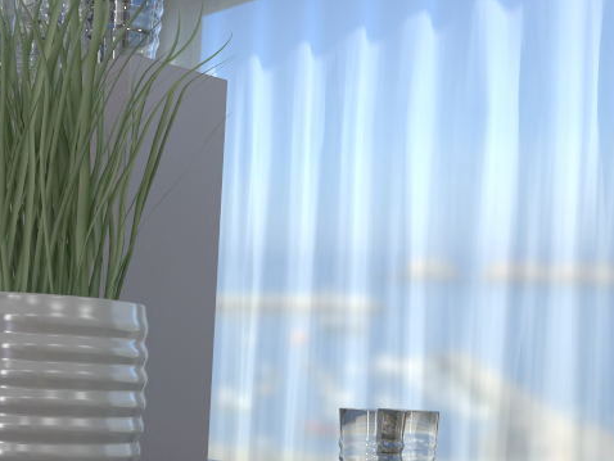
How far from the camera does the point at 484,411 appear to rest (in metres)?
4.17

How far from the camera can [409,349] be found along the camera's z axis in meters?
4.49

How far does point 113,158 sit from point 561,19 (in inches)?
144

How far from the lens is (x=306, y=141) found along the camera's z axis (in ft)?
16.5

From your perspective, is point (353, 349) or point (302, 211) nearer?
point (353, 349)

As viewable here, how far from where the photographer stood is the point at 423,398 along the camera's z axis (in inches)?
169

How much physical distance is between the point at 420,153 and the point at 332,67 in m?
0.65

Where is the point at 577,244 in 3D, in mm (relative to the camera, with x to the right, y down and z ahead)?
(911, 52, 3943)

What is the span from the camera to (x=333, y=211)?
485cm

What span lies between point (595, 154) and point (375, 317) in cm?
109

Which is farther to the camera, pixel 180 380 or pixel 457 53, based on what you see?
pixel 457 53

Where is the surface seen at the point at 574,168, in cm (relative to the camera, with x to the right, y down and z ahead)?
(91, -21, 401)

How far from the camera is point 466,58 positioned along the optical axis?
4.45m

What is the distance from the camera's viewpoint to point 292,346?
16.2ft

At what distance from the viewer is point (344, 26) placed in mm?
4939

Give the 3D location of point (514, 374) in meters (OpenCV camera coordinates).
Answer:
(0.73, 0.51, 4.07)

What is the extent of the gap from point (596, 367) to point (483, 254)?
0.65 metres

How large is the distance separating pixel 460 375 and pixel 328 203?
992 millimetres

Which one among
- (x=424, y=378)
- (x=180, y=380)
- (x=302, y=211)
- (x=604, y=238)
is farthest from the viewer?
(x=302, y=211)

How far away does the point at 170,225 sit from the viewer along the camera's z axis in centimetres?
90

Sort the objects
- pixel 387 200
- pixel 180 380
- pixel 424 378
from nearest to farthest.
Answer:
pixel 180 380
pixel 424 378
pixel 387 200

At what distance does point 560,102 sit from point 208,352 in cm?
342

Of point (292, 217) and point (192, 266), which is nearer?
point (192, 266)
